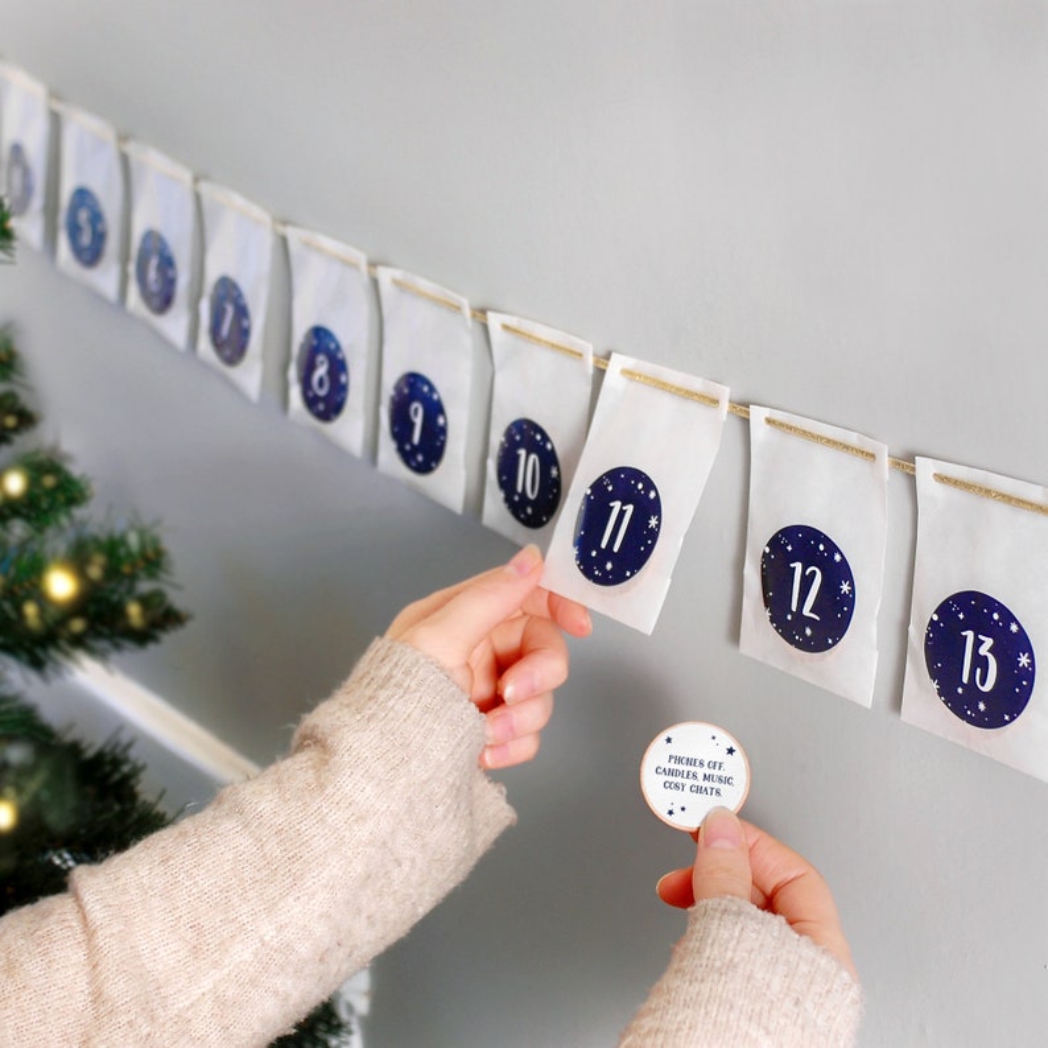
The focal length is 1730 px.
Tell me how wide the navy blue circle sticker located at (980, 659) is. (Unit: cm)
4.9
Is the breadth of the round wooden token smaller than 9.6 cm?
Yep
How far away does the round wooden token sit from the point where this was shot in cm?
63.4
